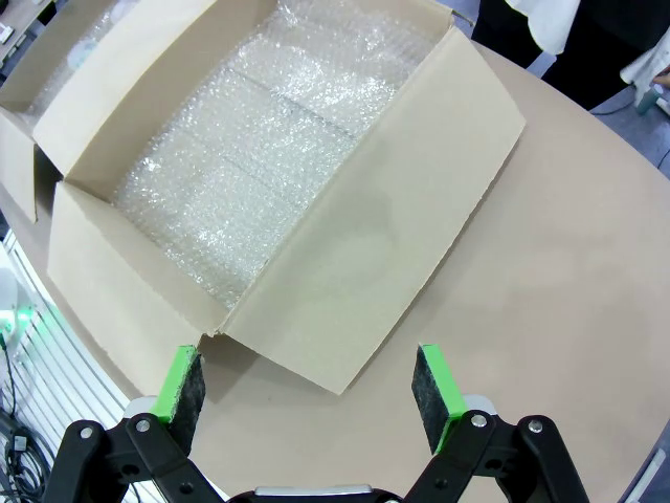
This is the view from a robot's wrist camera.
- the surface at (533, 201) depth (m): 0.353
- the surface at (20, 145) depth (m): 0.370
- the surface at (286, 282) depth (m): 0.285
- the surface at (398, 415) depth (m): 0.335
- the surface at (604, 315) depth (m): 0.320
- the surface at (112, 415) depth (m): 0.441
